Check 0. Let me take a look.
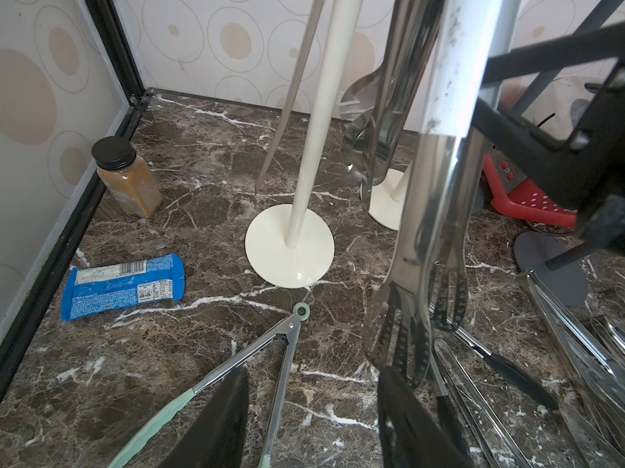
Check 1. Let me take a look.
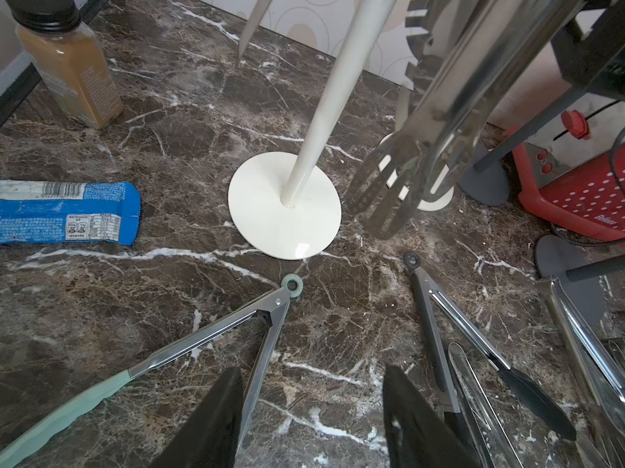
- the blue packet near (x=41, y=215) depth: 22.5 centimetres.
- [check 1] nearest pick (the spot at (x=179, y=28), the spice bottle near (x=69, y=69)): The spice bottle near (x=69, y=69).
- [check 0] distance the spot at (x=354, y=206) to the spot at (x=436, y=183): 35.8 centimetres.
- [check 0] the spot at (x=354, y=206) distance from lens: 47.5 centimetres.
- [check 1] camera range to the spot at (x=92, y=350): 21.0 centimetres.
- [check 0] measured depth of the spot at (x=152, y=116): 49.6 centimetres.
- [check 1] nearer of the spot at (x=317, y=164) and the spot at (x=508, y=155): The spot at (x=317, y=164).
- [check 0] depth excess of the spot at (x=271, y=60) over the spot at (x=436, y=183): 40.7 centimetres.
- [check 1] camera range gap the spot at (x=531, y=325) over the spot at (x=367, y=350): 8.8 centimetres.
